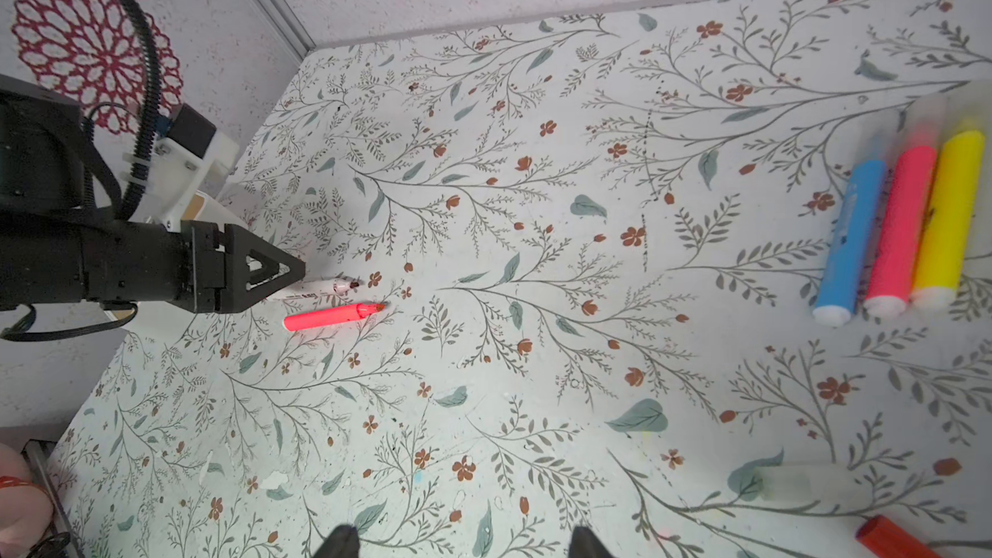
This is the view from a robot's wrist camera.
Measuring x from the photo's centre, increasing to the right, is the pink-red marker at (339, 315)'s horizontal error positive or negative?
Negative.
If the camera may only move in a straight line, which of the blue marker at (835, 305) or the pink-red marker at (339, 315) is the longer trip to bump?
The pink-red marker.
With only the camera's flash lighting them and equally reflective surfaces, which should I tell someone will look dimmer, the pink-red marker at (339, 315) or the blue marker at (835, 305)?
The pink-red marker.
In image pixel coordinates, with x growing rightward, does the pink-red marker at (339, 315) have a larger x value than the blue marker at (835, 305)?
No.
